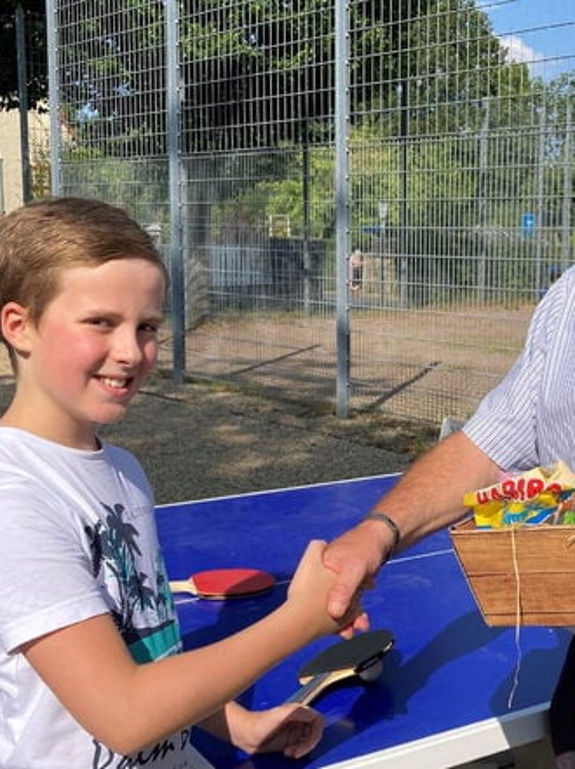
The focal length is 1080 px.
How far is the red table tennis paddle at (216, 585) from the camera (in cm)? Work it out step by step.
Endpoints: (169, 586), (275, 581)
Real span ~ 28.1 cm
Span in the image = sqrt((275 - 169)**2 + (586 - 581)**2) = 106 px
Depth = focal length * real span / span in the image = 1080 * 28.1 / 106 = 286.3 cm
